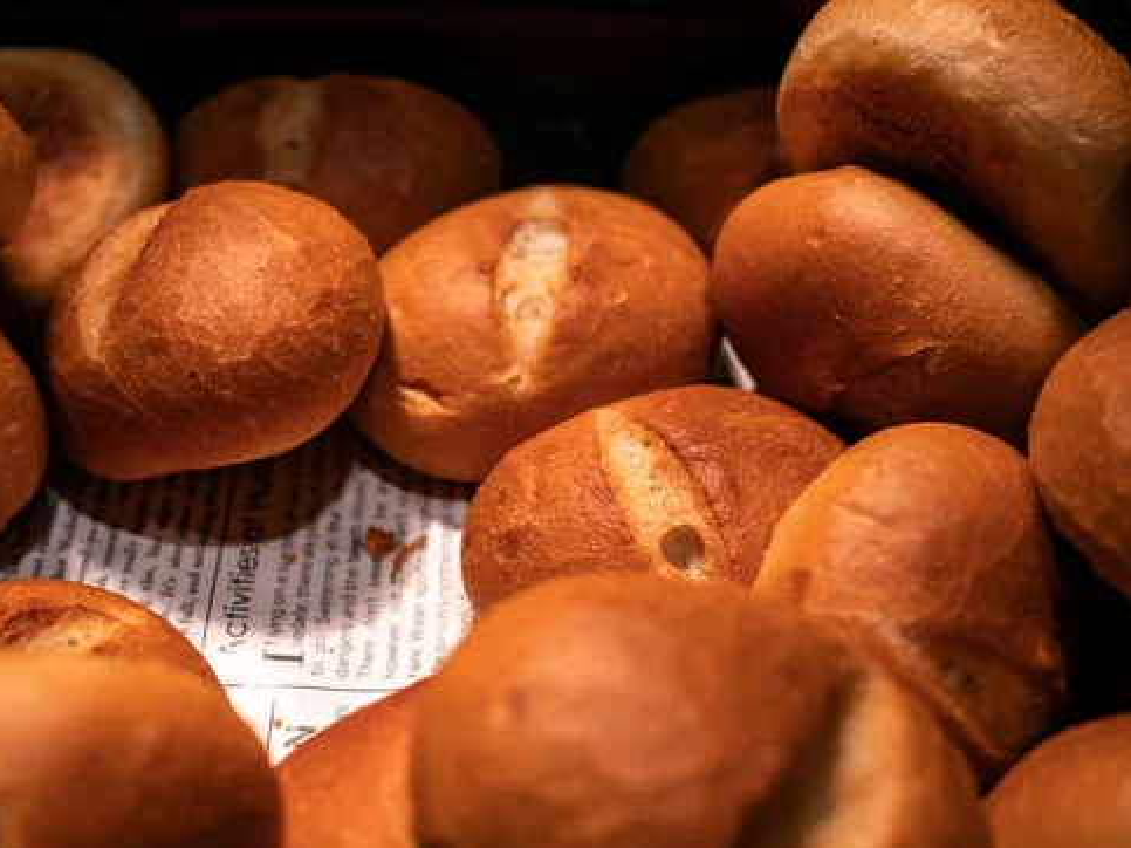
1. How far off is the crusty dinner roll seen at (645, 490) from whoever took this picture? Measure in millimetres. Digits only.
476
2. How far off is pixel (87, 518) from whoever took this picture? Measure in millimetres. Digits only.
535
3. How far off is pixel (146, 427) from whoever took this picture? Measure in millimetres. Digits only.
509
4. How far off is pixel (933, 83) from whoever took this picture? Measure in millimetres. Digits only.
459
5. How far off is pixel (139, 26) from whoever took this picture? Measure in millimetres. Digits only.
588
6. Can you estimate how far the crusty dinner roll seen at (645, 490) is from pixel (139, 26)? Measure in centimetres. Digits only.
22.5
